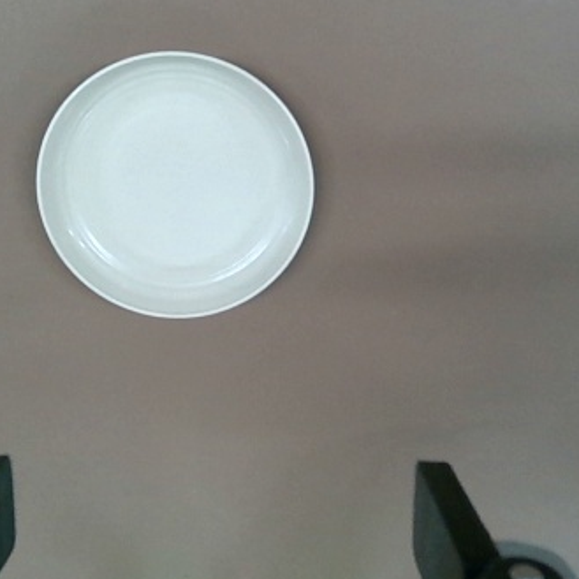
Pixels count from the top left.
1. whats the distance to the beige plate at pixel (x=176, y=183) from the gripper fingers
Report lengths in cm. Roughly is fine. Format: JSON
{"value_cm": 36}
